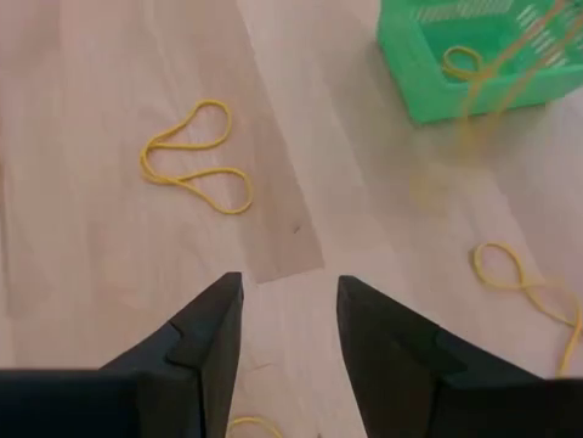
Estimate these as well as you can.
Would the point at (106,360) be more than 16 centimetres from the camera in this shot?
Yes

Please tell me the depth of the point at (465,106) as seen from the camera. [centimeters] Just the number.
28.2

Does the point at (92,198) or the point at (373,186) sit farther from the camera?
point at (373,186)

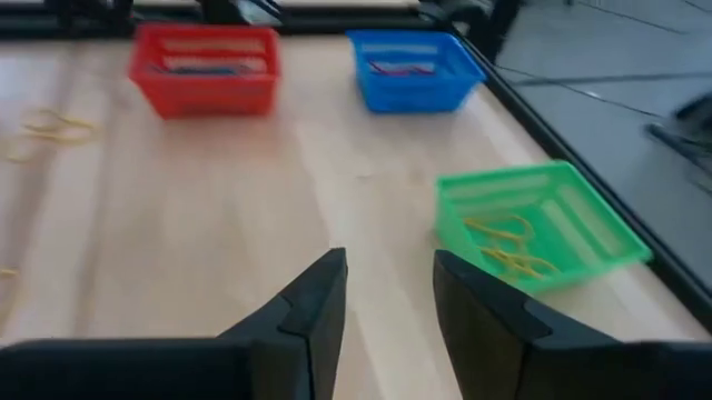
Would the point at (612,80) be more than 420 centimetres from the camera in this shot?
No

Please tell me the depth of the green basket at (534,227) as seen from the camera. [centimeters] Just the number.
36.8

Does the point at (596,78) or the point at (136,76) sit farther from the camera?
point at (596,78)

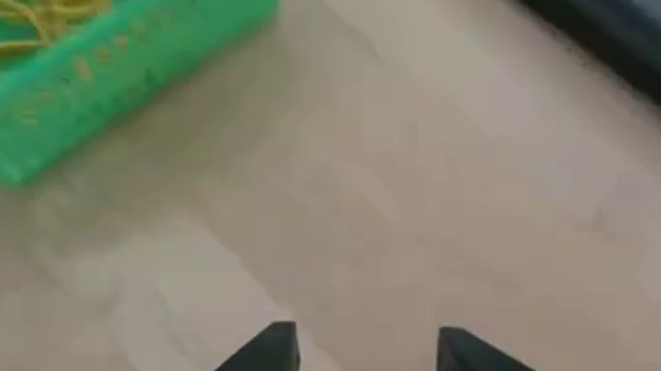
Would the green basket at (27,10) be more than 52 centimetres from the camera in this shot?
No

Please tell me the depth of the point at (451,310) as seen from the camera. [centimeters] Just the number.
20.5

